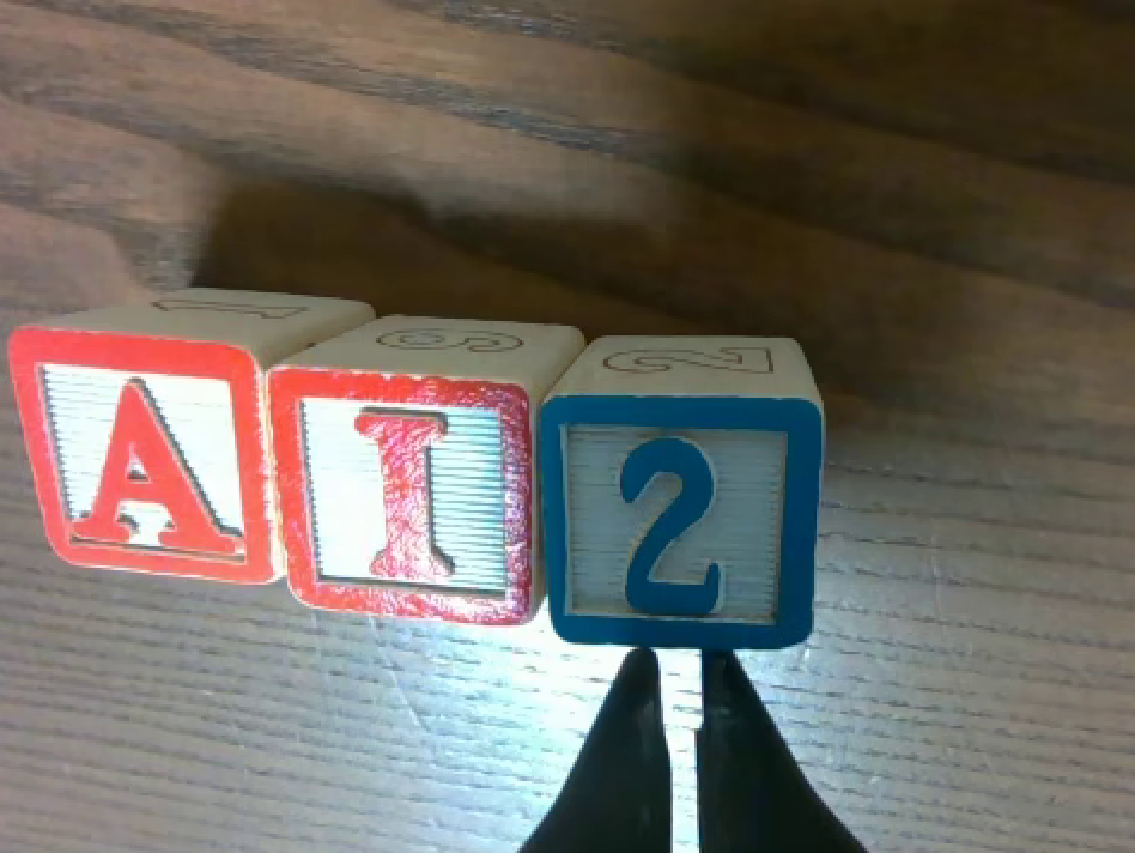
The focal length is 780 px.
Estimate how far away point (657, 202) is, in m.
0.10
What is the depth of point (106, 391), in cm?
8.5
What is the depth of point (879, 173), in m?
0.10
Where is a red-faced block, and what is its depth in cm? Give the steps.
Pixel: (408, 398)
Endpoints: (277, 457), (533, 476)
Apparent size = √((533 − 277)² + (476 − 457)²) = 257 px
Actual size ≈ 2.9 cm
Distance = focal length × actual size / apparent size = 780 × 2.9 / 257 = 8.8 cm
